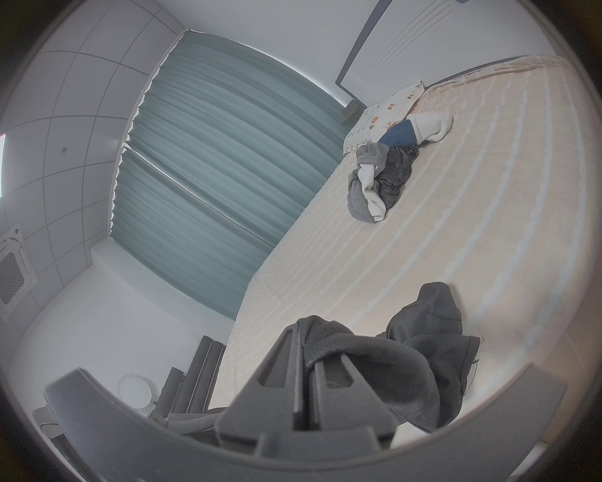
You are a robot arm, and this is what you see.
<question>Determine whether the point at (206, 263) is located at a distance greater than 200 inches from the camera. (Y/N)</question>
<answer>N</answer>
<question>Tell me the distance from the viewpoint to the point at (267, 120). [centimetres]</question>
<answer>about 137.5 centimetres</answer>
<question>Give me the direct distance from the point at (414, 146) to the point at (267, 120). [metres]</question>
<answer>about 1.480 metres</answer>
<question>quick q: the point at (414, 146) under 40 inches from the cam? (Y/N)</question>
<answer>Y</answer>
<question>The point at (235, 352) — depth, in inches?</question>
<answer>about 30.2 inches</answer>
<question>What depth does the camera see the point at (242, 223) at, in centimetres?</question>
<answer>about 182.9 centimetres</answer>
